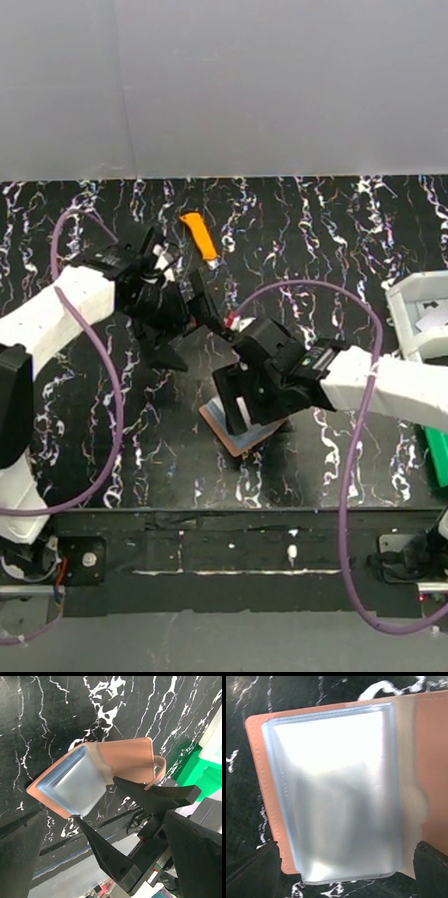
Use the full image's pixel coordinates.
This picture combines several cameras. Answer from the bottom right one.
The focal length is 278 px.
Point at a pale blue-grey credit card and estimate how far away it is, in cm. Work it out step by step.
Pixel: (333, 789)
Edge pixels: (280, 804), (399, 787)
Size in the image = sqrt((399 - 280)^2 + (804 - 787)^2) = 120 px
True size: about 7.3 cm
Depth = focal length * true size / size in the image = 278 * 7.3 / 120 = 16.9 cm
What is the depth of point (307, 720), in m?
0.141
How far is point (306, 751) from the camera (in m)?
0.147
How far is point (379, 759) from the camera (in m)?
0.148
